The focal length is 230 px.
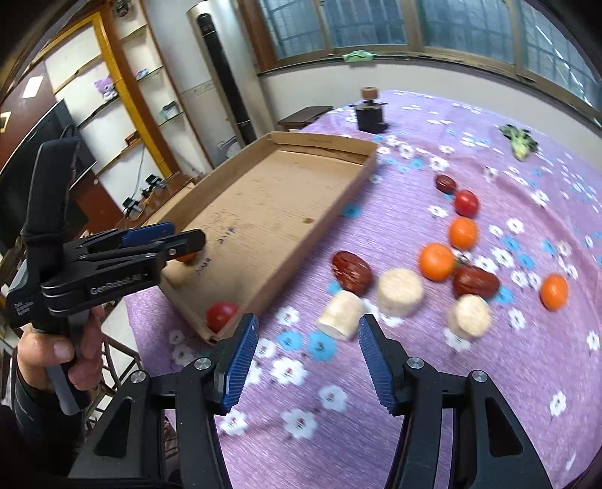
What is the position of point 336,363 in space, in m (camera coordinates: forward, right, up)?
(0.158, 0.021, -0.077)

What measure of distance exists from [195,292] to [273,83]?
6.760 feet

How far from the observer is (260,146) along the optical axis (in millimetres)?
363

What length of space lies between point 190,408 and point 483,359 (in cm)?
18.7

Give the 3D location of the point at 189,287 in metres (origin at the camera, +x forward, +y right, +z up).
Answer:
(0.231, -0.129, -0.032)

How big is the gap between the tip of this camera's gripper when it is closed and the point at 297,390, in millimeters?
62

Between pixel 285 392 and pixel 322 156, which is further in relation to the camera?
pixel 322 156

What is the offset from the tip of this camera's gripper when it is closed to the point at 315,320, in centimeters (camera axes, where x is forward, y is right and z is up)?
(5.7, 0.6, -1.4)

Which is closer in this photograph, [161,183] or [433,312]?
[433,312]

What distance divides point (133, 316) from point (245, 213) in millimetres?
202

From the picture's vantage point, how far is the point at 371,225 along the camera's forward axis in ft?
0.779

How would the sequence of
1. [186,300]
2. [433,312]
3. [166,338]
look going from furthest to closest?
[186,300] → [166,338] → [433,312]

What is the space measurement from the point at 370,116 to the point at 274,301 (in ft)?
1.204

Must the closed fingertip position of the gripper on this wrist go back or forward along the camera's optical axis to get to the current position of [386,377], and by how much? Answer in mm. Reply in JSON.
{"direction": "back", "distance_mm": 56}

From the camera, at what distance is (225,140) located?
6.238 feet

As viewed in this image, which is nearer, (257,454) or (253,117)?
(257,454)

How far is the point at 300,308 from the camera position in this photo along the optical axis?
0.196 metres

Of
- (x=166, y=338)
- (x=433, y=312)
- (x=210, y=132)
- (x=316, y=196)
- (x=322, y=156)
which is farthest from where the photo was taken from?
(x=210, y=132)

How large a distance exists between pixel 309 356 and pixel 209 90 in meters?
2.232

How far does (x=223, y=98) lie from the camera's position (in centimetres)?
146.5

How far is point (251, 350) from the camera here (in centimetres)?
10.2

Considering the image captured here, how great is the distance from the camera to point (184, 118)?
145.9 cm

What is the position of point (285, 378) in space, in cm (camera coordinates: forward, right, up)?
(15.6, -1.6, -8.9)

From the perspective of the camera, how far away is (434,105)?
1.506 feet

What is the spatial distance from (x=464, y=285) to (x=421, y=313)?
0.138 feet

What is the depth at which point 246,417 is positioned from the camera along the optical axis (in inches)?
5.39

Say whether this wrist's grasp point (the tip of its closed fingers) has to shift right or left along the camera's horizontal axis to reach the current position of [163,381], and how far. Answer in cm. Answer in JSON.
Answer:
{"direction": "left", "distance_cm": 5.4}
